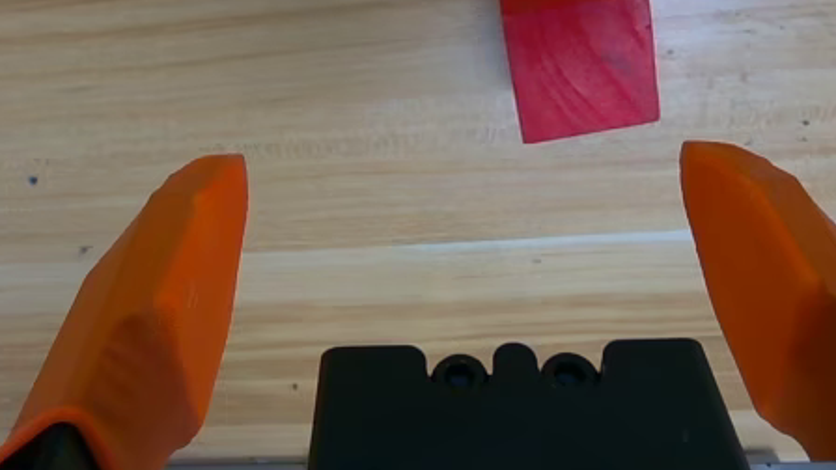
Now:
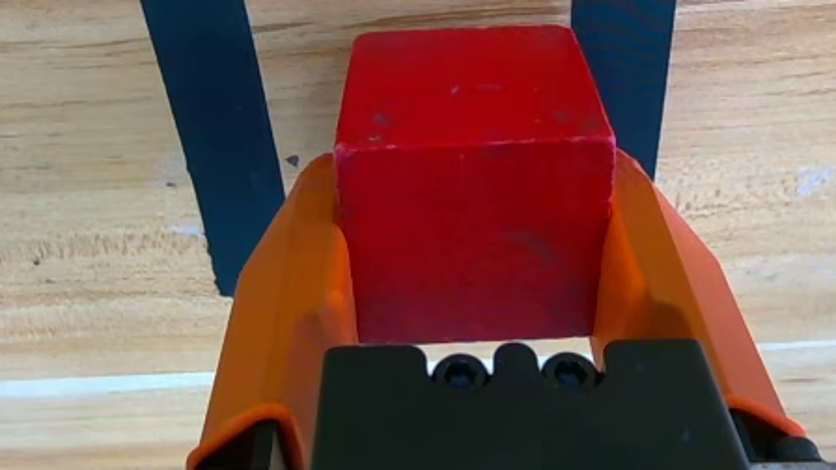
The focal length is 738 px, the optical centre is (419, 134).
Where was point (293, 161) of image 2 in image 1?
out of view
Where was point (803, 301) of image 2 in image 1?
out of view
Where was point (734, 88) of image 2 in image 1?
out of view
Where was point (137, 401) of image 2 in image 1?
hidden
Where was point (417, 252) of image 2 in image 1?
out of view
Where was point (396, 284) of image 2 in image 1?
out of view
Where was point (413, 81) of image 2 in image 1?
out of view
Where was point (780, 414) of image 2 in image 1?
on the gripper
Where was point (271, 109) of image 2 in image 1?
out of view
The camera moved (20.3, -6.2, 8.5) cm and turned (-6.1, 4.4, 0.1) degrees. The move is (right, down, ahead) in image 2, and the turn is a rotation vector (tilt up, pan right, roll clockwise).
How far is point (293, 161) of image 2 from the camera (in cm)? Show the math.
In image 1: out of view, so can't triangulate
Estimated depth: about 15.9 cm
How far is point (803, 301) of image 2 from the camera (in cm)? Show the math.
In image 1: out of view, so can't triangulate
Estimated depth: about 18.1 cm
